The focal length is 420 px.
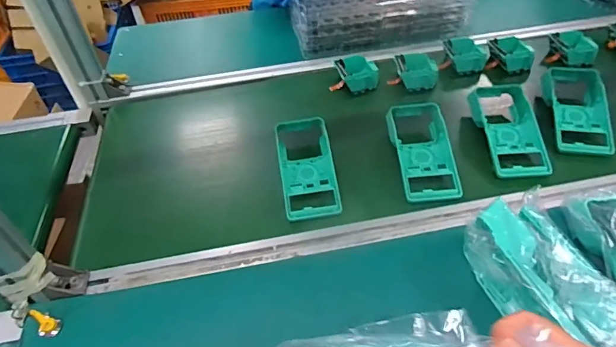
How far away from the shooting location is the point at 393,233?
0.57 m

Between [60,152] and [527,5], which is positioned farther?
[527,5]

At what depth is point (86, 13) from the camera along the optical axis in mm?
1744

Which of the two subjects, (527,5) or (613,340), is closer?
(613,340)

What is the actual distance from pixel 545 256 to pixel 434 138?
0.29m

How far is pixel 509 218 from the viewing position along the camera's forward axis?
0.48 metres

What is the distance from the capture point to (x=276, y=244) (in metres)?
0.57

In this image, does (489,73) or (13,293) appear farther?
(489,73)

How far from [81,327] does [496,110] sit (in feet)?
2.37

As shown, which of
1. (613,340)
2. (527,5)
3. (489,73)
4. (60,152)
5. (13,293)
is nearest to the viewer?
(613,340)

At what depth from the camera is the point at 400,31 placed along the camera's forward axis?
3.010 feet

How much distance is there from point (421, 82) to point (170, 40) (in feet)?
2.52

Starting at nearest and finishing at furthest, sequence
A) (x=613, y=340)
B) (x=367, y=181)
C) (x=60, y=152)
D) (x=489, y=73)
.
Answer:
(x=613, y=340)
(x=367, y=181)
(x=60, y=152)
(x=489, y=73)

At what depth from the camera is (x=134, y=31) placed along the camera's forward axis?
107.5 centimetres

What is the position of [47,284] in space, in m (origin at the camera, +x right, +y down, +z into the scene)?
(-0.319, 0.135, 0.516)

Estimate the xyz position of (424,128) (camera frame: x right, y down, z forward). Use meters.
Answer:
(0.194, -0.075, 0.705)

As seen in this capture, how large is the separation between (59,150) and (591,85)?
0.95m

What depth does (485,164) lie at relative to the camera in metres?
0.66

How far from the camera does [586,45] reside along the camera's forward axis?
2.726 feet

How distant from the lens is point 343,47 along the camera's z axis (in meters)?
0.91

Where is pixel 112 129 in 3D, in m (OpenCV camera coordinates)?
(-0.395, -0.089, 0.852)

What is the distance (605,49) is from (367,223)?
705mm

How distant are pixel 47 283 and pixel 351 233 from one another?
0.39m
